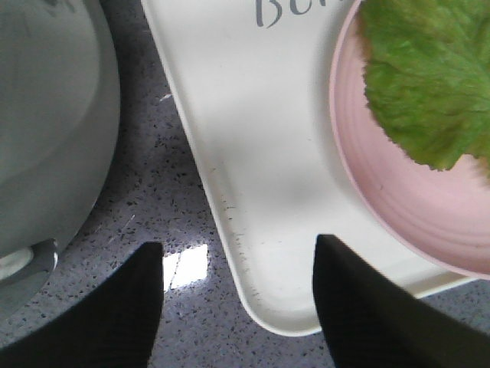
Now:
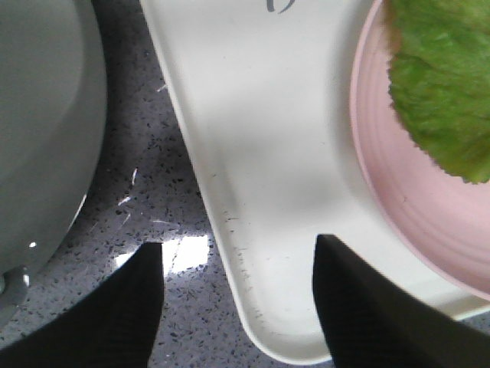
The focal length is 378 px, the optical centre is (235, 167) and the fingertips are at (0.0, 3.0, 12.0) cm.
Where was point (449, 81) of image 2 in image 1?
[415, 83]
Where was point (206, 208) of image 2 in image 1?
[207, 198]
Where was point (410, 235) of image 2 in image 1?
[389, 220]
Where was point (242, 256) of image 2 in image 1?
[239, 241]
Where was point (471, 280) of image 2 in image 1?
[445, 256]
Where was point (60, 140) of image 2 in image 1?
[79, 138]
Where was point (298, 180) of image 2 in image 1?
[288, 174]
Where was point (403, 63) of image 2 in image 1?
[375, 68]
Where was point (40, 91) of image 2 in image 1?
[61, 94]
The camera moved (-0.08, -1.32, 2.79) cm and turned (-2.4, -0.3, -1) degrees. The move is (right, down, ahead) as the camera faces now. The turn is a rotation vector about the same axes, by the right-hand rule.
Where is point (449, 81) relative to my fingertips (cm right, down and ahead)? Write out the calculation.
In image 1: (415, 83)
Lens distortion: small
Corrected for the turn = (415, 83) rotated by (2.4, 0.3, 1) degrees = (421, 69)
Parallax in x = 421 - 449 = -28 px
Pixels from centre = 421 - 235 = 186 px
Depth = (focal length * move right - pixels from centre * move ahead) / parallax = (378 * (-0.08) - 186 * 2.79) / (-28) = (-30.24 - 518.94) / (-28) = -549.18 / (-28) = 19.6 cm
Right of the camera = (x - centre x) * depth / focal length = (449 - 235) * 19.6 / 378 = 11.1 cm
Down from the camera = (y - centre y) * depth / focal length = (81 - 167) * 19.6 / 378 = -4.5 cm
Offset = (right, down, depth) - fingertips = (11.1, -4.5, 19.6) - (0.0, 3.0, 12.0) = (11.1, -7.5, 7.6) cm
Would closing now pinch that exact spot? no
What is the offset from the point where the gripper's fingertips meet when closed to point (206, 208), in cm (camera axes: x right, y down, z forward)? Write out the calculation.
In image 1: (207, 198)
Lens distortion: small
Corrected for the turn = (207, 198) rotated by (2.4, 0.3, 1) degrees = (209, 182)
Parallax in y = 182 - 208 = -26 px
Pixels from centre = 182 - 167 = 15 px
Depth = (focal length * move down - pixels from centre * move ahead) / parallax = (378 * (-1.32) - 15 * 2.79) / (-26) = (-498.96 - 41.85) / (-26) = -540.81 / (-26) = 20.8 cm
Right of the camera = (x - centre x) * depth / focal length = (206 - 235) * 20.8 / 378 = -1.6 cm
Down from the camera = (y - centre y) * depth / focal length = (208 - 167) * 20.8 / 378 = 2.3 cm
Offset = (right, down, depth) - fingertips = (-1.6, 2.3, 20.8) - (0.0, 3.0, 12.0) = (-1.6, -0.7, 8.8) cm
Would closing now pinch that exact spot? no
